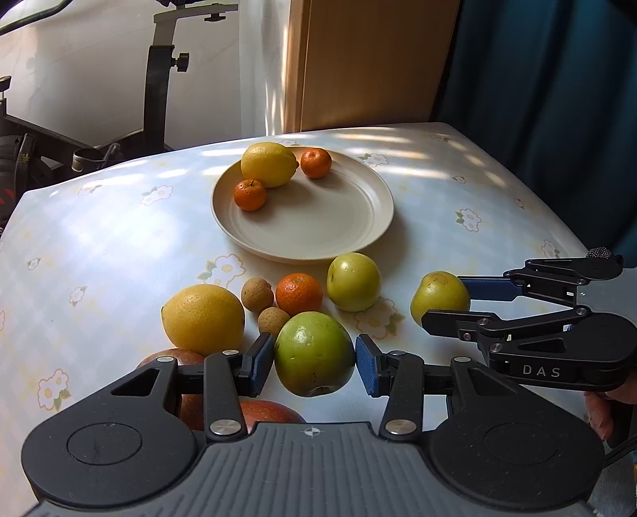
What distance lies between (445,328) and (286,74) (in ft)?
1.626

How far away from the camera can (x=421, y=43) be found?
413mm

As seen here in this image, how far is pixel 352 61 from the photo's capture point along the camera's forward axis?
1.361 ft

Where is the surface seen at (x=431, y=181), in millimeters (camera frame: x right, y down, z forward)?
(169, -129, 394)

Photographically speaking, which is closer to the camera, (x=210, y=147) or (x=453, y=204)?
(x=453, y=204)

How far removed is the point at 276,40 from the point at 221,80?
0.472 metres

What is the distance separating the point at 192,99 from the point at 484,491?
1123 millimetres

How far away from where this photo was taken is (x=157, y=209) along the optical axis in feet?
1.033

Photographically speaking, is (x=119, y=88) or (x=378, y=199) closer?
(x=378, y=199)

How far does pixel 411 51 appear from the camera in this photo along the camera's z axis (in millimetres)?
422

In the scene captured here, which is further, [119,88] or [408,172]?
[119,88]

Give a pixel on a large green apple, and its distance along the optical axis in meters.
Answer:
[314,354], 0.136 meters

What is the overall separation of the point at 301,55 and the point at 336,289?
391mm

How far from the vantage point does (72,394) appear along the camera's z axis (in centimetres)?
17.4

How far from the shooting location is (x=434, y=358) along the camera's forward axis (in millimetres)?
230

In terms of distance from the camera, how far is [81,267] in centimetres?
25.3

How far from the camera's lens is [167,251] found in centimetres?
27.8

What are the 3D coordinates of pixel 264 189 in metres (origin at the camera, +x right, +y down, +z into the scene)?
(-0.054, -0.088, 0.311)
